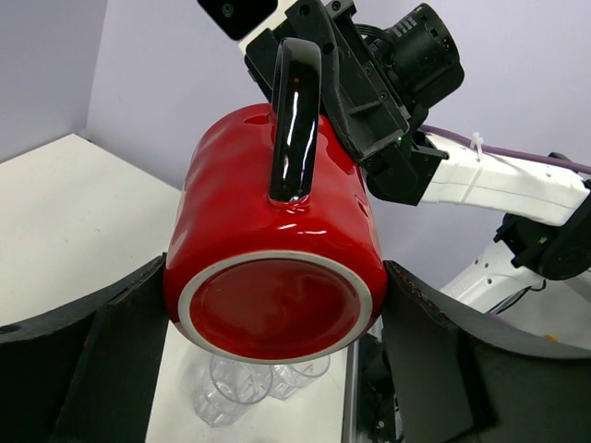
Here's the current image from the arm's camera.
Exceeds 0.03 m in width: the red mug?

Yes.

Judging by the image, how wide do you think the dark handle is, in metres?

0.013 m

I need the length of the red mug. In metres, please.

Estimated 0.112 m.

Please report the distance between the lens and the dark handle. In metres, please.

Depth: 0.109 m.

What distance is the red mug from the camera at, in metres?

Looks like 0.122 m.

